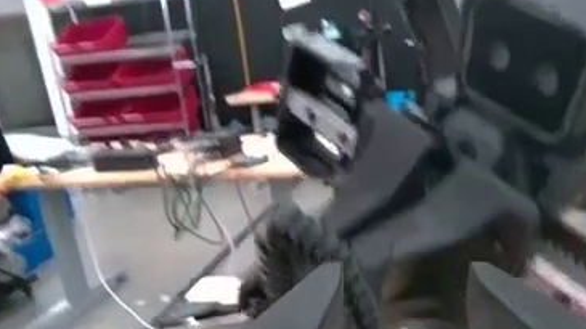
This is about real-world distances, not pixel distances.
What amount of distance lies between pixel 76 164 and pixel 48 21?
321.1cm

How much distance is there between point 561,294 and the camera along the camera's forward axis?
0.151 m

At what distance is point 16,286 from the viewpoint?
3.015 m

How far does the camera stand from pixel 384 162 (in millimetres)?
166

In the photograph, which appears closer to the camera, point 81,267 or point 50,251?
point 81,267

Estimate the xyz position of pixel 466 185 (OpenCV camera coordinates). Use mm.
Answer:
(53, 6, 153)

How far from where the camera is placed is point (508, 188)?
5.82 inches

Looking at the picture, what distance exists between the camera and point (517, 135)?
169 millimetres

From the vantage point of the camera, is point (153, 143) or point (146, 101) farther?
point (146, 101)

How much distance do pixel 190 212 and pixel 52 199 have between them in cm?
103.2

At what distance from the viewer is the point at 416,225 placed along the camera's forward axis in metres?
0.152

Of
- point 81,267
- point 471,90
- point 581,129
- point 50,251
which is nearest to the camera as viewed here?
point 581,129

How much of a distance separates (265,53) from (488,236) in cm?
474.9

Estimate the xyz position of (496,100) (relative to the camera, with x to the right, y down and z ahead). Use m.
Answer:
(0.070, -0.022, 0.173)

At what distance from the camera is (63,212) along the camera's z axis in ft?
9.225

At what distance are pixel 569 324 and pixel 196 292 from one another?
2.520ft

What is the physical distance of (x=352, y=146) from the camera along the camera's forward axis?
208mm

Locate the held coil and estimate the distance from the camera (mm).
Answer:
(355,326), 138 mm
